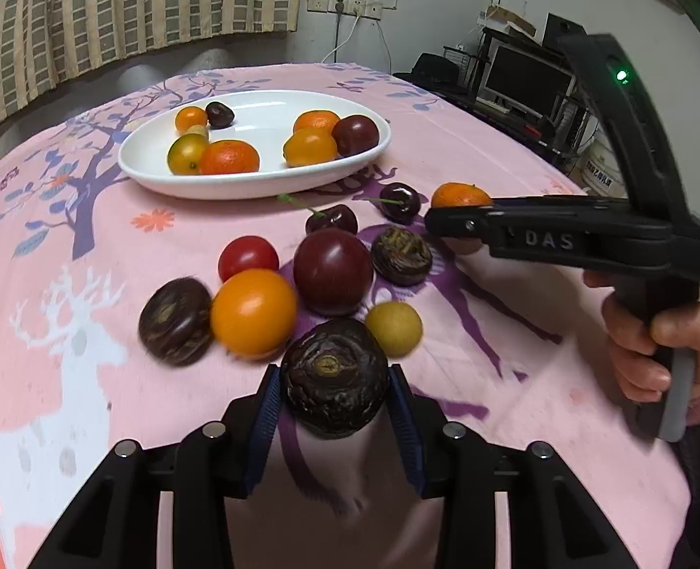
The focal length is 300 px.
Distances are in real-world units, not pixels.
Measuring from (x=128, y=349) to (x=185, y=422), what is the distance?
1.99 inches

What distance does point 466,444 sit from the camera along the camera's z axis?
2.64 inches

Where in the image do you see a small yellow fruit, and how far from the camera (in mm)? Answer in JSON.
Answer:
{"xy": [394, 327], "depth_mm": 129}

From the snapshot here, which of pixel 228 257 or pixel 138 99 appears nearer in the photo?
pixel 228 257

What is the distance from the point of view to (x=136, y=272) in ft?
0.485

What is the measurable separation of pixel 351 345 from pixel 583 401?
0.146 m

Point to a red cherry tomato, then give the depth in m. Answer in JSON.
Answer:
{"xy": [249, 257], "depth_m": 0.139}

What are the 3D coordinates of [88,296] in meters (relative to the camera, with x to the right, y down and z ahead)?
(-0.156, 0.005, 0.131)

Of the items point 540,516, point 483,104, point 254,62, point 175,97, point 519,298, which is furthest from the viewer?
point 483,104

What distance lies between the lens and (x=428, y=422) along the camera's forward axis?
80mm

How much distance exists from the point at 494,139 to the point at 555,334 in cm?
33.0

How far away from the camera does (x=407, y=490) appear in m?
0.099

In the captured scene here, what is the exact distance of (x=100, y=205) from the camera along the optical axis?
7.21 inches

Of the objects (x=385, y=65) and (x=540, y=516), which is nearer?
(x=540, y=516)

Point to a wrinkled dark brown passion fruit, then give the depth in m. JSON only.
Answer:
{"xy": [334, 383], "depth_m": 0.103}

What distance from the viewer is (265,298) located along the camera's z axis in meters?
0.117

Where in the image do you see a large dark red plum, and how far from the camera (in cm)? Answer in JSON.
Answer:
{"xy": [332, 269], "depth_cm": 13.3}

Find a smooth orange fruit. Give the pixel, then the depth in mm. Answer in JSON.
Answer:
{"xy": [253, 312], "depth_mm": 113}

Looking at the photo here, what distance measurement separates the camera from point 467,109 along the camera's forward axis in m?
0.951

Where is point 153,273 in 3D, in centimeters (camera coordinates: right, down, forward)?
(-11.3, -0.7, 14.9)

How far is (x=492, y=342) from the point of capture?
0.508ft

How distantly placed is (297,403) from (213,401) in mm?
41
